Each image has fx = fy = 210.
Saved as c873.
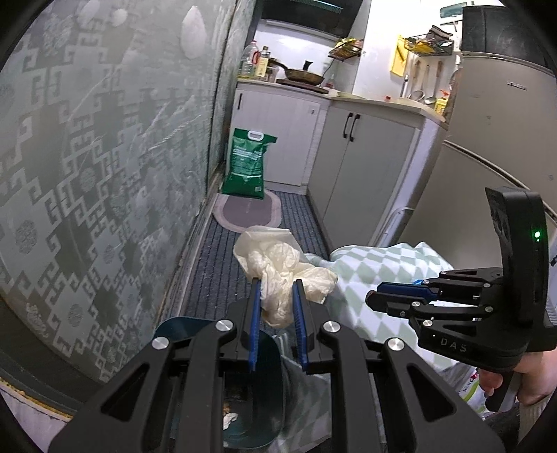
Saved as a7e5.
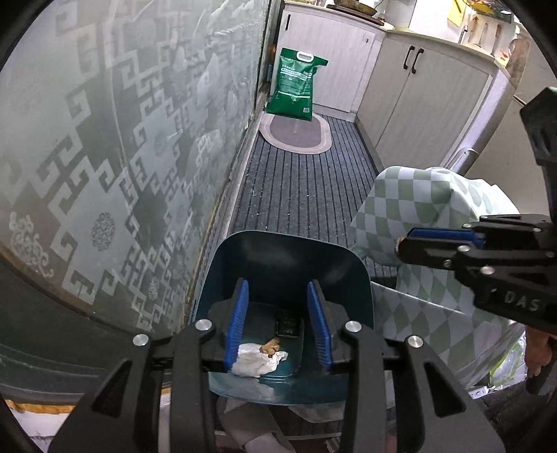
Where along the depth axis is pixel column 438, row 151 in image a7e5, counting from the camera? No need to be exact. about 20 inches
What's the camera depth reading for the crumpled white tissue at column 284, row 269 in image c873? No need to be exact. about 5 inches
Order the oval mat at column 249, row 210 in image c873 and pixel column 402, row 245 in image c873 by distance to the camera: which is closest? pixel column 402, row 245 in image c873
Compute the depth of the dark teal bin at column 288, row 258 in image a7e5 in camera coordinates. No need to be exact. about 13 inches
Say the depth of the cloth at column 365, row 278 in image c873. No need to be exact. about 10 inches
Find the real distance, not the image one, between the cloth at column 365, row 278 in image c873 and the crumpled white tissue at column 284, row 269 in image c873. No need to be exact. about 7 inches
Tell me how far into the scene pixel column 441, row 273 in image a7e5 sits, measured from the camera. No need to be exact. about 8 inches
